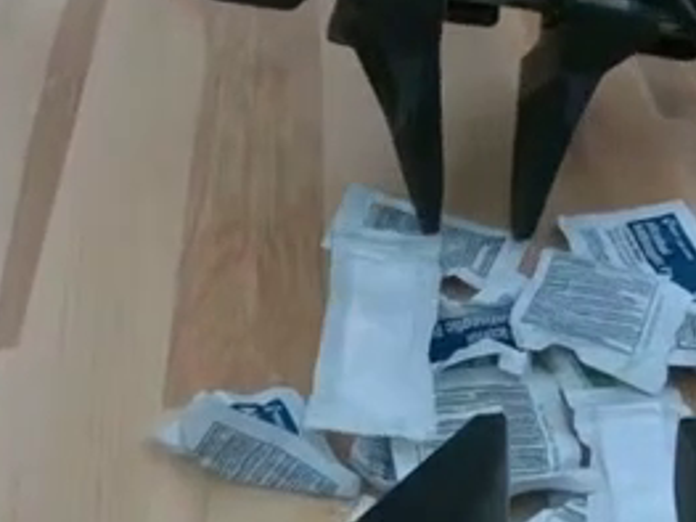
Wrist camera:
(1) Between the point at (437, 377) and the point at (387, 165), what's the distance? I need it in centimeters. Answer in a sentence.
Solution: A string stretched from the point at (437, 377) to the point at (387, 165) would measure 9.8 cm.
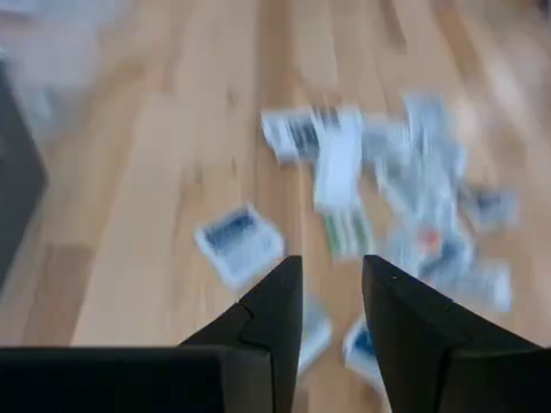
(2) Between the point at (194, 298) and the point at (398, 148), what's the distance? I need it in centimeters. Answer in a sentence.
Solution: A string stretched from the point at (194, 298) to the point at (398, 148) would measure 20.3 cm.
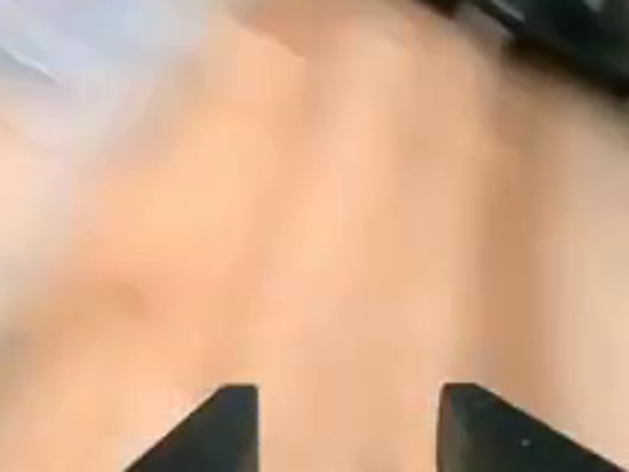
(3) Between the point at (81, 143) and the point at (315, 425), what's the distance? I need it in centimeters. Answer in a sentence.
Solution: A string stretched from the point at (81, 143) to the point at (315, 425) would measure 13.5 cm.
